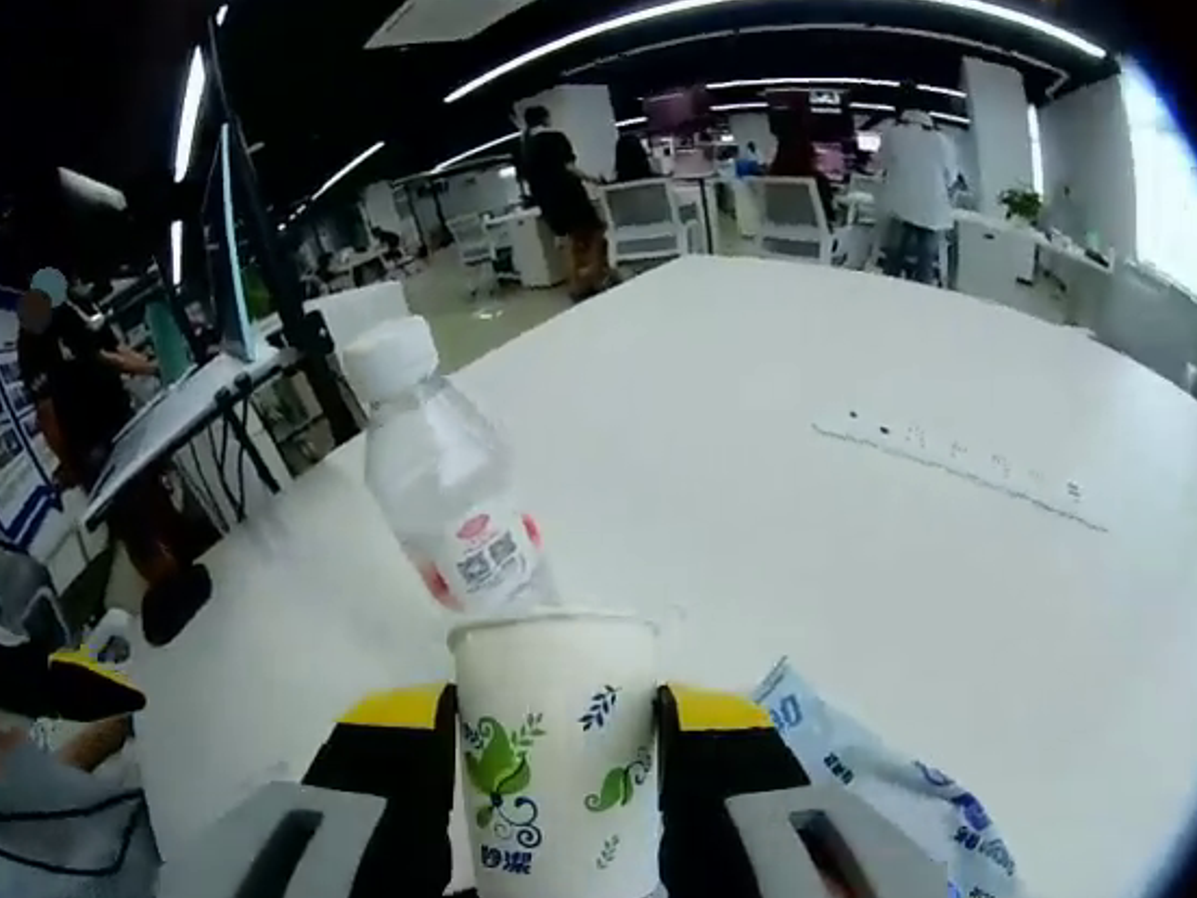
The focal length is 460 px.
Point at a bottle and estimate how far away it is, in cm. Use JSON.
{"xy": [436, 469], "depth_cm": 15.5}
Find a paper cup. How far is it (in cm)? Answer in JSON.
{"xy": [558, 684], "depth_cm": 10.3}
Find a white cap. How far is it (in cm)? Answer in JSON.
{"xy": [389, 358], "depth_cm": 13.7}
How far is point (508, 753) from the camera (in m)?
0.094
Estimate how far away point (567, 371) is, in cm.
51.1
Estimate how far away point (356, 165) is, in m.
3.908
